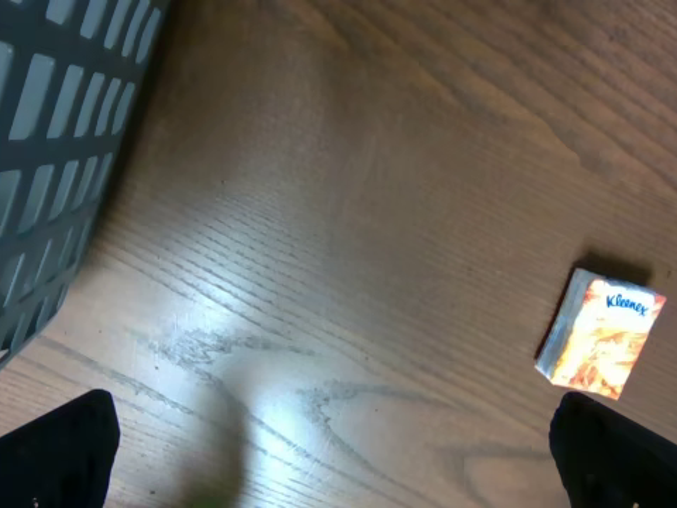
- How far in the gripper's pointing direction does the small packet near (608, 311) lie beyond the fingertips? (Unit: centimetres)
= 16.7
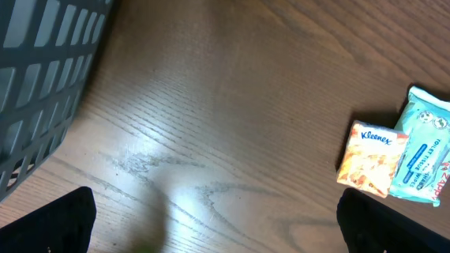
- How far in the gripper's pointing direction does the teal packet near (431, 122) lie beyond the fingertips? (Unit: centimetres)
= 17.8
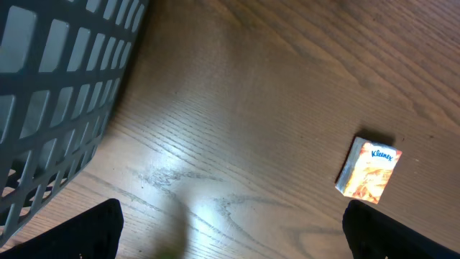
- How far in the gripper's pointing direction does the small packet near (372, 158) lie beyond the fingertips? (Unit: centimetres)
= 16.7
